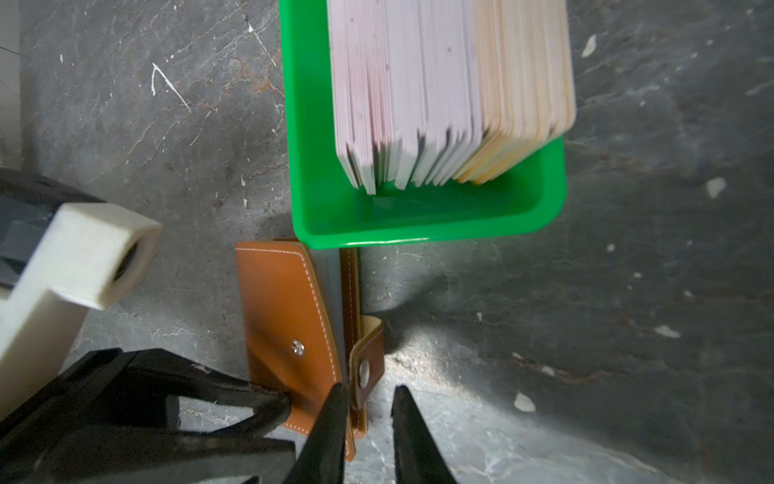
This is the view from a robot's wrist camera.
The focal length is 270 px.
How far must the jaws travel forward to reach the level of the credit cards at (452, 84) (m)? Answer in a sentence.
Along the gripper's pointing direction, the credit cards at (452, 84) lies ahead of the fingertips by 0.023 m.
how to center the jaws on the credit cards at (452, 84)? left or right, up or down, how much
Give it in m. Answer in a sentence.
You point straight at the credit cards at (452, 84) after moving 0.024 m right and 0.091 m up.
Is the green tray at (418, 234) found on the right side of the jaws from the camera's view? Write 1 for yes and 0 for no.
1
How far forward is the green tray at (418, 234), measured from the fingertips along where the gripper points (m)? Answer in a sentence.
The gripper's remaining advance to be level with the green tray at (418, 234) is 0.022 m.
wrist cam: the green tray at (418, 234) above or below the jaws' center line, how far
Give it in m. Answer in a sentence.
The vertical component of the green tray at (418, 234)'s offset from the gripper axis, in the wrist image, is 0.048 m up.
